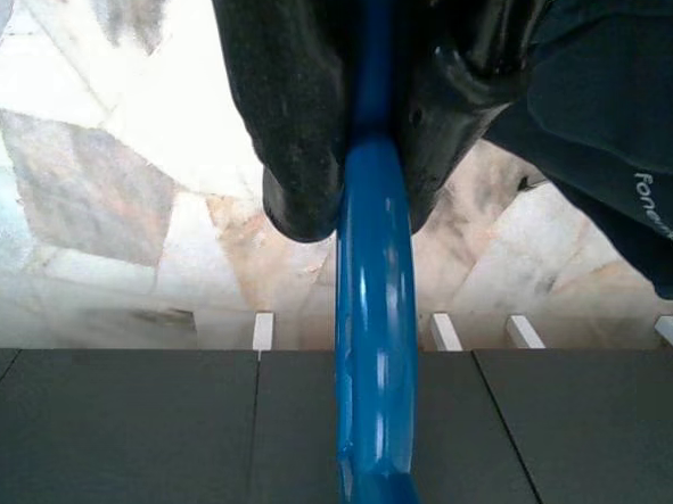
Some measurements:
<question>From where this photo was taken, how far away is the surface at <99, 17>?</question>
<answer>68.1 centimetres</answer>
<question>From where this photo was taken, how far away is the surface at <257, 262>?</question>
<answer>95.2 centimetres</answer>
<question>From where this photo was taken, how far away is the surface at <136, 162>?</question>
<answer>81.0 centimetres</answer>
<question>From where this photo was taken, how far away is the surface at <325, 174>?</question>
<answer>6.8 centimetres</answer>
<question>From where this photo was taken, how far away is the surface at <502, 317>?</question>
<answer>108.7 centimetres</answer>
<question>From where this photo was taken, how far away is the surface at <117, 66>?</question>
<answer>71.9 centimetres</answer>
